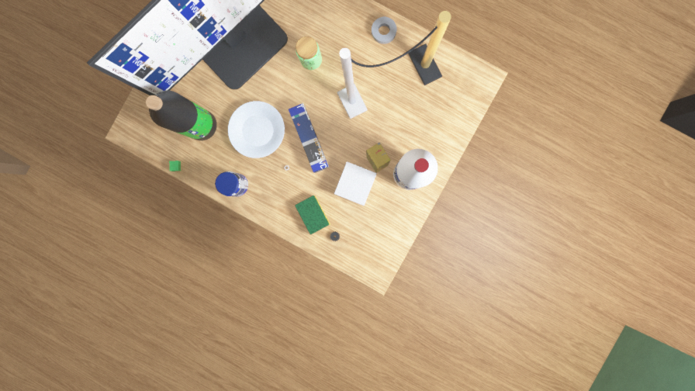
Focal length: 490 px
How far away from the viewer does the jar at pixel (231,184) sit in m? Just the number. 1.25
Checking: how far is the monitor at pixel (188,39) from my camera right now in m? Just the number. 1.13
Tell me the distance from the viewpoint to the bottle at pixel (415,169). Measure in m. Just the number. 1.05
